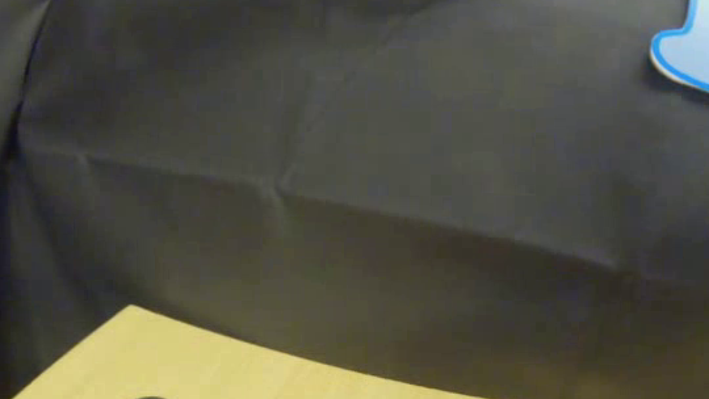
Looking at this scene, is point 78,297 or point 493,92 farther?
point 78,297

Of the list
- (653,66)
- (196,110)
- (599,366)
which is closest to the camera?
(653,66)

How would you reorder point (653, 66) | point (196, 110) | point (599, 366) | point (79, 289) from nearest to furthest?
point (653, 66), point (599, 366), point (196, 110), point (79, 289)

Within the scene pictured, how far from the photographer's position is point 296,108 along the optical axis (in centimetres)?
40.4

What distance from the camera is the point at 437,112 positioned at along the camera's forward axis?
1.158 feet

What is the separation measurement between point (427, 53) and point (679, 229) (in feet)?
0.92

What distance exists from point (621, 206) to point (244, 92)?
15.04 inches

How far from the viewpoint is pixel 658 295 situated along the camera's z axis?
0.978 ft

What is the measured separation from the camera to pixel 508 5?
31.8 centimetres

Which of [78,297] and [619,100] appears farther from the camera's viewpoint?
[78,297]

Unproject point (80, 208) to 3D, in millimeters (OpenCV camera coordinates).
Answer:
(-443, -11, 575)

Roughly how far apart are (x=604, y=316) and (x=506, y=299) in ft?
0.32

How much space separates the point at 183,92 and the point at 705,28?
53.7 centimetres

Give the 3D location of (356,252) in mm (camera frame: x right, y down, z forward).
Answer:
(1, 57, 398)

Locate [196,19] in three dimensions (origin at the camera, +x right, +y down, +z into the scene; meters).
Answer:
(-0.197, -0.254, 0.441)

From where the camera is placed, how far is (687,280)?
285mm

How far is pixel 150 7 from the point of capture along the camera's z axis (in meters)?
0.47

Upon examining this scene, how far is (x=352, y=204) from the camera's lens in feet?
1.29

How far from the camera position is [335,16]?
37.7 centimetres

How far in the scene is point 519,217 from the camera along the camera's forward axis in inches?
13.27

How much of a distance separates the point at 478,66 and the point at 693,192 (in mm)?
223

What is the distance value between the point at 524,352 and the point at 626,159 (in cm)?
23.1

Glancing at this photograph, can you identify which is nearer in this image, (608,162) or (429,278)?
(608,162)
